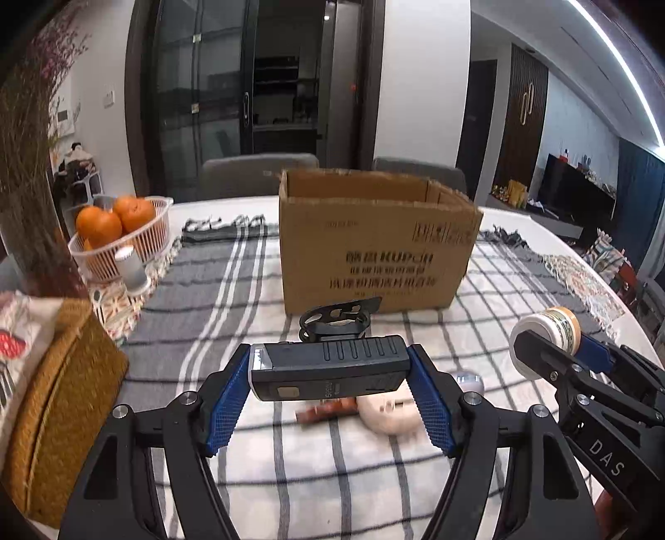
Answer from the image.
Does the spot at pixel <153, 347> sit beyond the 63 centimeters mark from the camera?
No

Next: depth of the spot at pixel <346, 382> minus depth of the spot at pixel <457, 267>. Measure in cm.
-18.8 centimeters

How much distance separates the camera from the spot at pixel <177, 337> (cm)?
27.6 centimeters

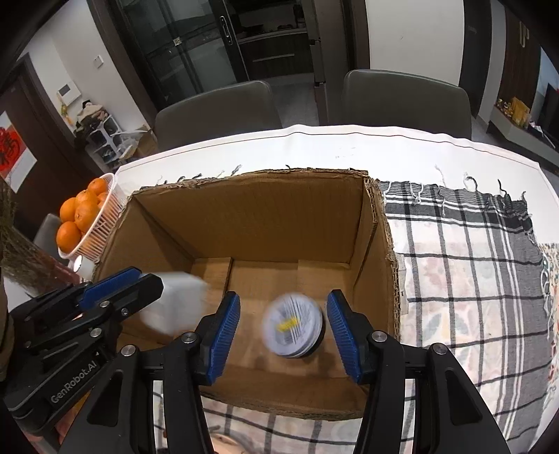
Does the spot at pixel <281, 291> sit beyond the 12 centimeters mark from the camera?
Yes

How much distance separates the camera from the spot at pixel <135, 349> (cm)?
6.2 centimeters

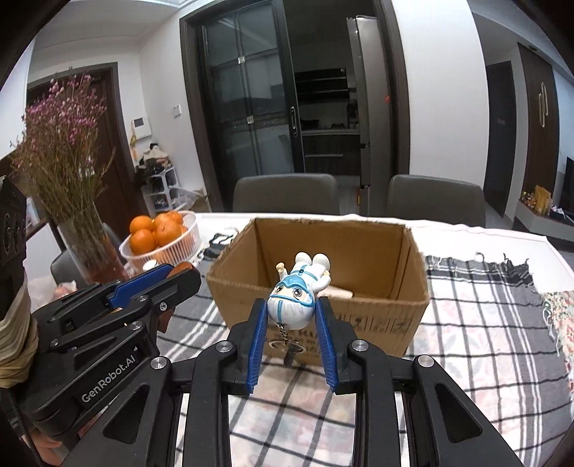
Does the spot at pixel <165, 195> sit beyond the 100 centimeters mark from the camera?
Yes

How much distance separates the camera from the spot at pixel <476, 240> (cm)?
45.4 centimeters

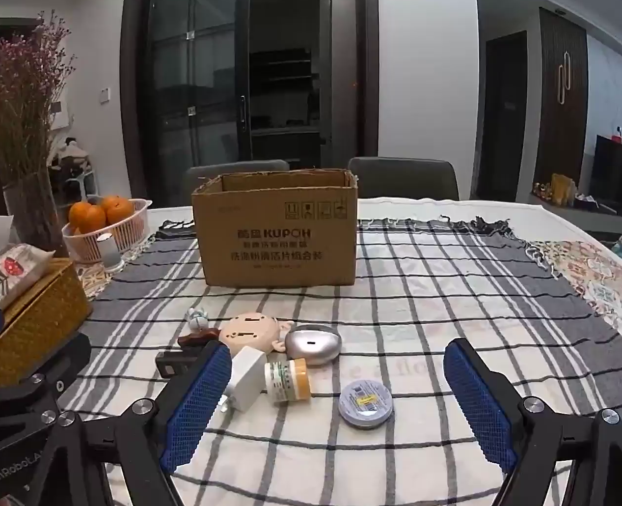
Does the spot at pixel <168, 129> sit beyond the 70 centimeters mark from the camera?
Yes

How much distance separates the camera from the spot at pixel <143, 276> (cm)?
50.3 centimeters

